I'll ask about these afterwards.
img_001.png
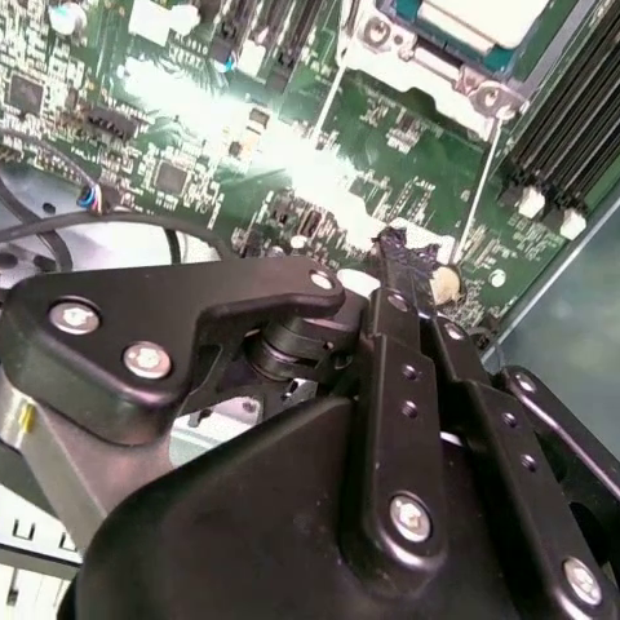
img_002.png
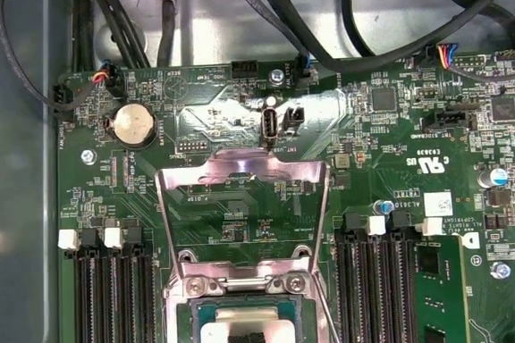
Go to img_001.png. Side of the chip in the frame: left.
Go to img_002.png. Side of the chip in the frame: right.
